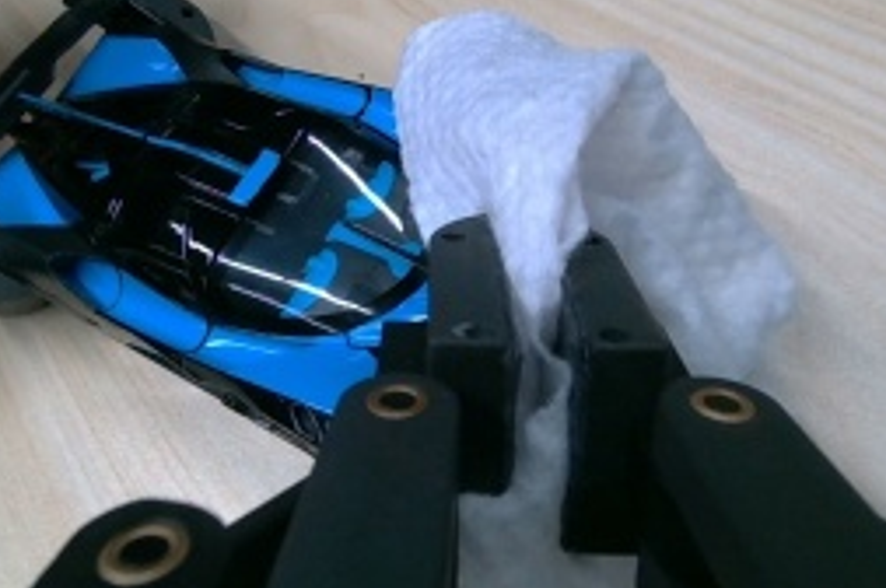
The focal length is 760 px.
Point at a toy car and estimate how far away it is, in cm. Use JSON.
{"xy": [194, 197], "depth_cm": 14.3}
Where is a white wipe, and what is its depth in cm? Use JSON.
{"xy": [555, 145], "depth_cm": 9.3}
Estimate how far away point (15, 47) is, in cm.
23.8
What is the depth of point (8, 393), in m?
0.161
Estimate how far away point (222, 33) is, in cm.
20.8
